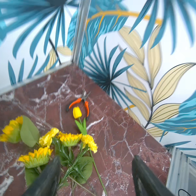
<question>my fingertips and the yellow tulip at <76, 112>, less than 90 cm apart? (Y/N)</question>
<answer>Y.</answer>
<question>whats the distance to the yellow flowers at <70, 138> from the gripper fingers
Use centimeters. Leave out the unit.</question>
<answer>30.1</answer>
